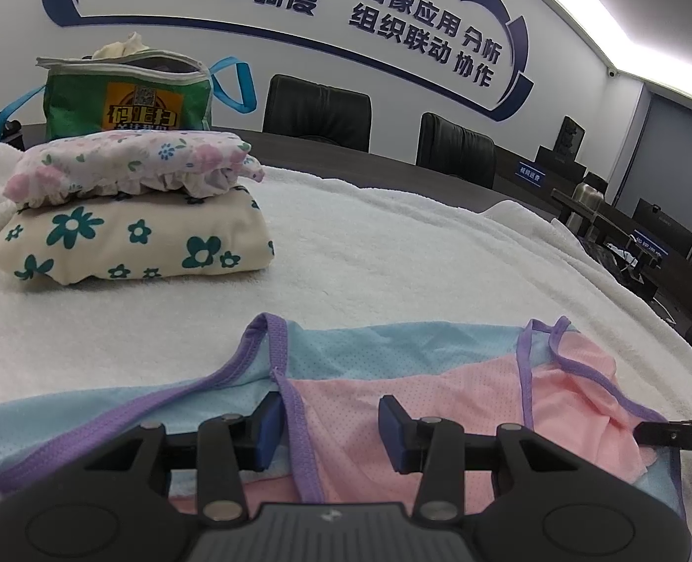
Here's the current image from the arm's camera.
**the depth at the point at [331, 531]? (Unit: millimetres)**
roughly 51 millimetres

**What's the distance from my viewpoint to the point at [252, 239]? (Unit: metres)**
roughly 0.229 metres

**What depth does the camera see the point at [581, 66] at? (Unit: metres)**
roughly 2.845 metres

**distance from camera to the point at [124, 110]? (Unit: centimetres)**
roughly 41.5 centimetres

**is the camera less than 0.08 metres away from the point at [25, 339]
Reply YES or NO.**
NO

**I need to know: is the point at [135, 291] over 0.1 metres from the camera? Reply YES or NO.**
YES

